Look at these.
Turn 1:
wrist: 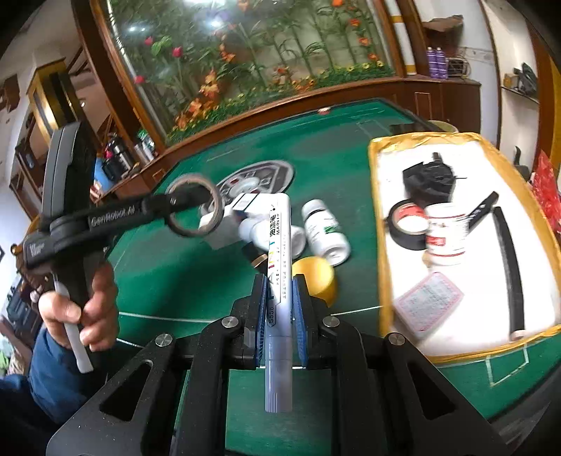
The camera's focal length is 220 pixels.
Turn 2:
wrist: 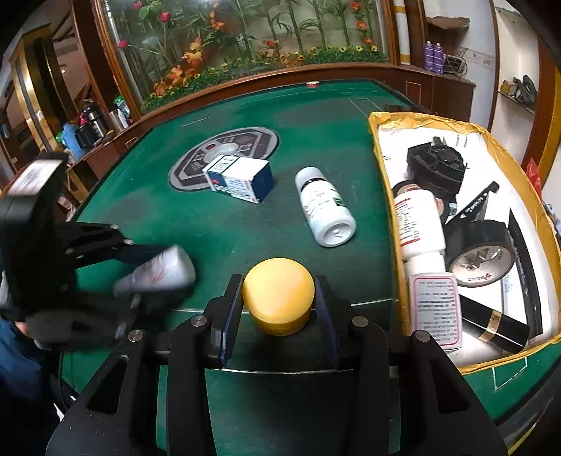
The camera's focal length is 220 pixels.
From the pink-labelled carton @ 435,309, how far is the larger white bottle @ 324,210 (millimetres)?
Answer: 104 millimetres
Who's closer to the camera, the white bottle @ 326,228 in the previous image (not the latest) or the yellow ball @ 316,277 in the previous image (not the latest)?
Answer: the yellow ball
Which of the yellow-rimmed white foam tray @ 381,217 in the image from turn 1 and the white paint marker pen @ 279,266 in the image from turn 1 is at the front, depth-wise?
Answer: the white paint marker pen
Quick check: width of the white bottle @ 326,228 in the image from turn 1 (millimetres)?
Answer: 36 millimetres
